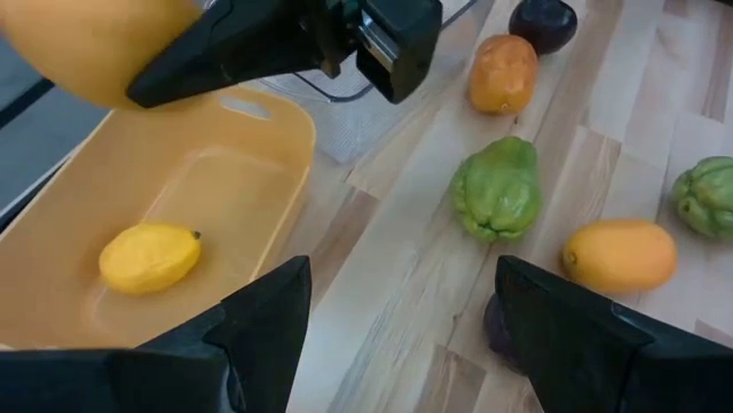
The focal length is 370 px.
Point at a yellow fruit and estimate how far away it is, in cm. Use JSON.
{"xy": [149, 257], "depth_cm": 24.7}
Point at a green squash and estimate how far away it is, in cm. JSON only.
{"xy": [495, 187], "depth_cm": 27.0}
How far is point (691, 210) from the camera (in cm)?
29.8
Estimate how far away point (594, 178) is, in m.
0.340
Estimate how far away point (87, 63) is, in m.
0.122
